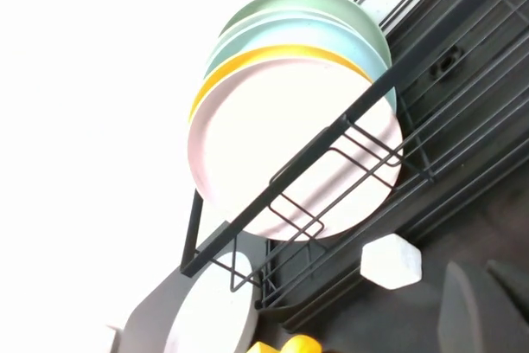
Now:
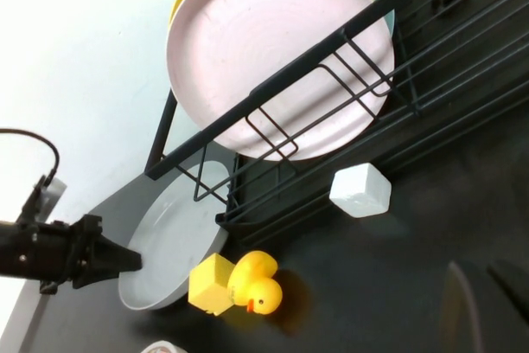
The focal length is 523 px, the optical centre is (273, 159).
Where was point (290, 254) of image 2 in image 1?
[333, 333]
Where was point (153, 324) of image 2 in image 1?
out of view
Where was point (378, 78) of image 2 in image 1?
[386, 153]
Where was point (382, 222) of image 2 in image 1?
[417, 291]
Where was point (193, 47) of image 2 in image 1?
[211, 147]
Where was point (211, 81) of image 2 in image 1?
[232, 175]
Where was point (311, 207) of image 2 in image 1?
[346, 282]
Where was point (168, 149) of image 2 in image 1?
[203, 237]
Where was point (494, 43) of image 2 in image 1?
[495, 102]
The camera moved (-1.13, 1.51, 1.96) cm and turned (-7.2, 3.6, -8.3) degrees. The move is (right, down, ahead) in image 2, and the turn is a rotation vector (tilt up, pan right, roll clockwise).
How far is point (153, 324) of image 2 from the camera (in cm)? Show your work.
In image 1: out of view, so can't triangulate
Depth by eye ~ 54.9 cm
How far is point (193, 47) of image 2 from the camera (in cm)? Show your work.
In image 1: (211, 147)
Lens distortion: small
Without the rotation = (211, 147) rotated by (7.2, -3.6, 8.3) degrees = (184, 69)
Disparity in y = 69 - 47 = 22 px
Pixels from centre = 69 - 159 = -90 px
Depth = (focal length * move down - pixels from centre * move ahead) / disparity = (523 * 1.51 - (-90) * 1.96) / 22 = (789.73 - (-176.4)) / 22 = 966.13 / 22 = 43.9 cm
